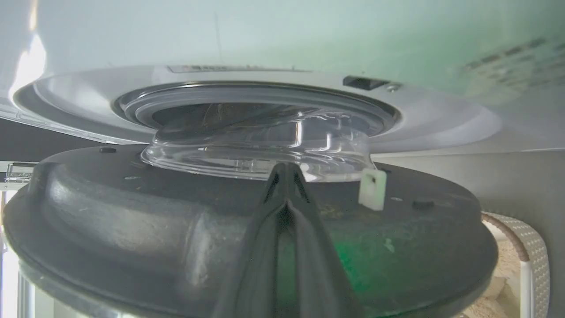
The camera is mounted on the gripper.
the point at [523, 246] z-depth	10.9 in
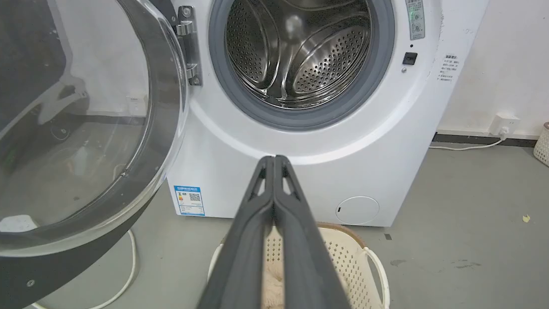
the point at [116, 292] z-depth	21.6 in
